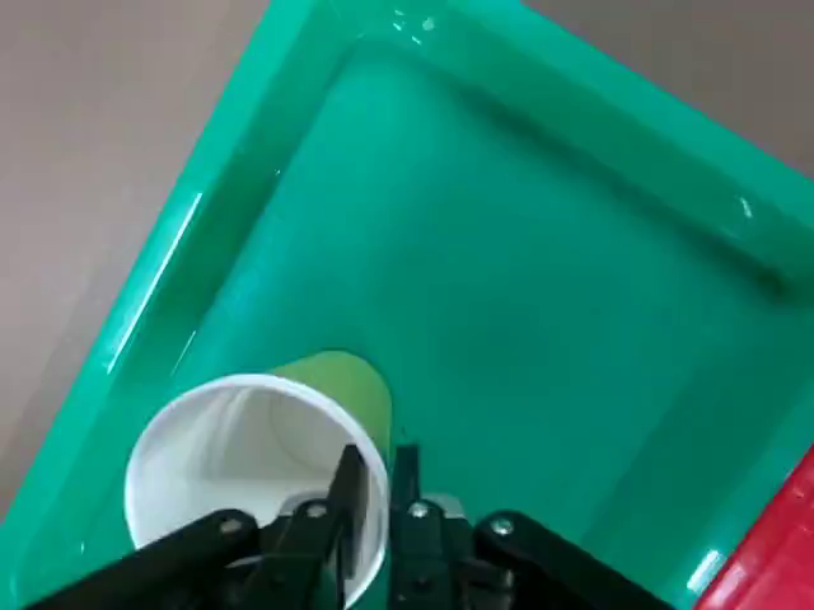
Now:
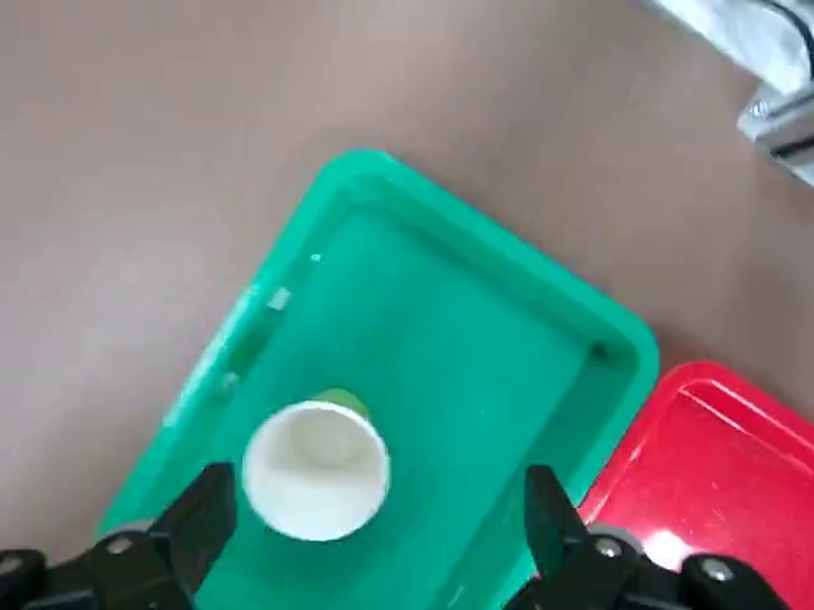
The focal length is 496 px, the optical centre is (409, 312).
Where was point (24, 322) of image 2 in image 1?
out of view
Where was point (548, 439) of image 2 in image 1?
[682, 433]
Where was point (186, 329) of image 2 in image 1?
[103, 261]
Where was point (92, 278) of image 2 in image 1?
out of view
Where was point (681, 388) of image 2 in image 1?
out of view
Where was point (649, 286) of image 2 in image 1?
out of view
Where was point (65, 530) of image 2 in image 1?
out of view
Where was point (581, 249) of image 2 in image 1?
[748, 110]
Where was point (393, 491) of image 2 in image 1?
hidden
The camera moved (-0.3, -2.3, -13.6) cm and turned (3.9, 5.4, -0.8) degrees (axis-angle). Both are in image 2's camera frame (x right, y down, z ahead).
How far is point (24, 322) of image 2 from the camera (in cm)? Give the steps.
Same point in image 1: out of view, so can't triangulate
Estimated depth ≈ 34.1 cm
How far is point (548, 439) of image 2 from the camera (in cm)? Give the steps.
Same point in image 1: (682, 433)
Lens distortion: small
Without the rotation = (682, 433) rotated by (-3.9, -5.4, 0.8) degrees = (626, 466)
Parallax in x = 626 - 548 = 78 px
Pixels from centre = 626 - 409 = 217 px
Depth = (focal length * move right - pixels from centre * move ahead) / parallax = (496 * (-0.3) - 217 * (-13.6)) / 78 = (-148.8 - (-2951.2)) / 78 = 2802.4 / 78 = 35.9 cm
